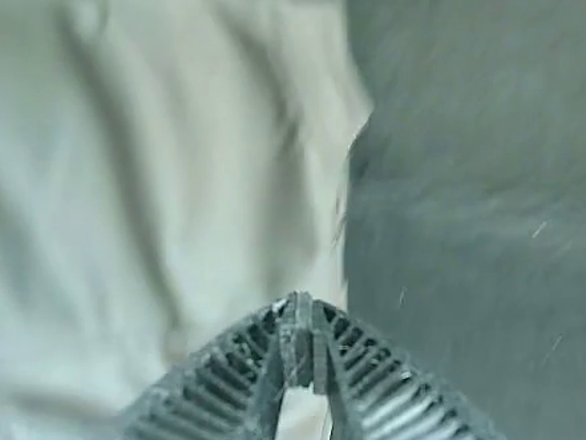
**Question:** Which sits closer to the camera, point [404, 323] or point [246, 390], in this frame?
**Answer:** point [246, 390]

**Question:** Does the gap between the lens and point [5, 270] exceed 0.6 m?
**Answer:** No

**Question:** Depth reading at the grey fabric seen at [112, 160]? (in meters) Number only.
**Answer:** 0.241

